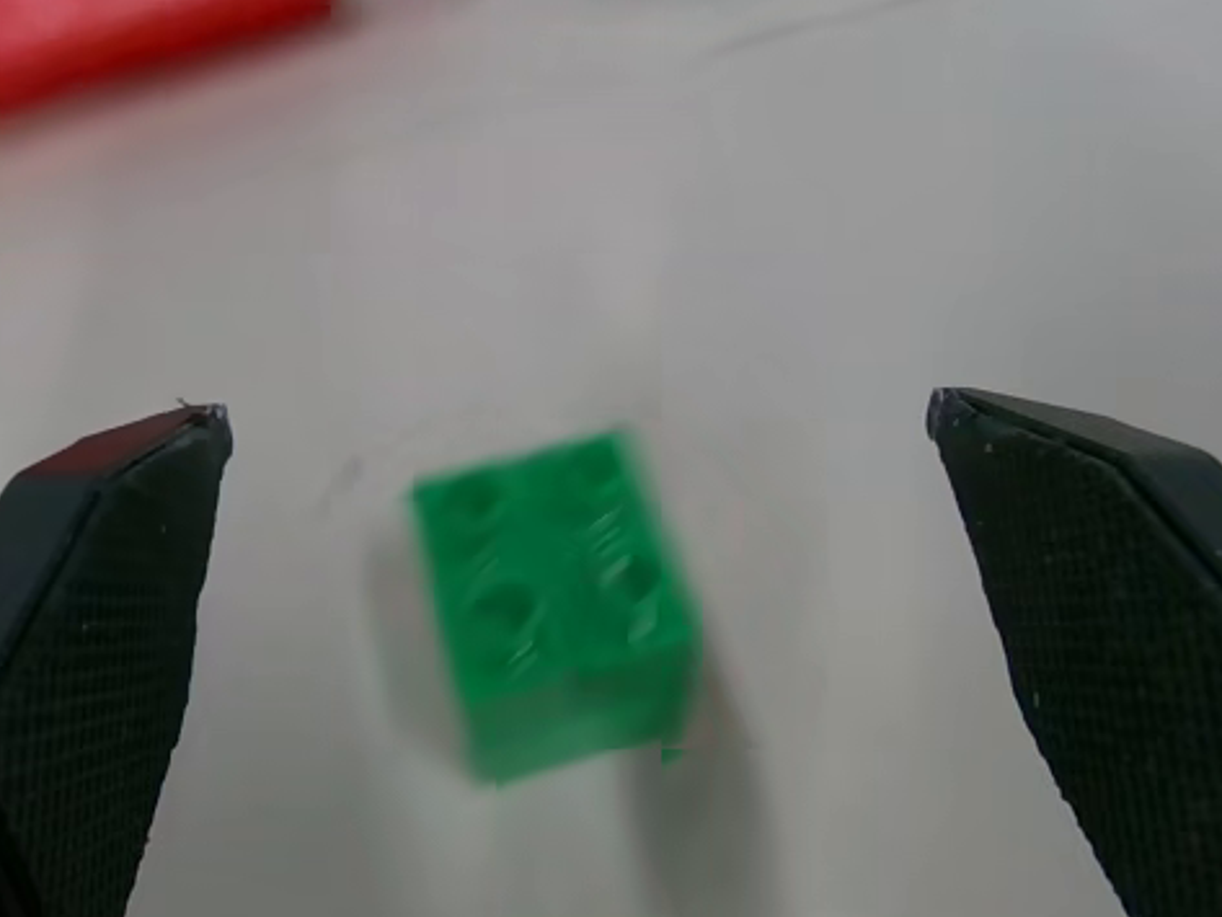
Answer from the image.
Side to side, the width of the green cube is about 35mm.
The depth of the green cube is 140mm.
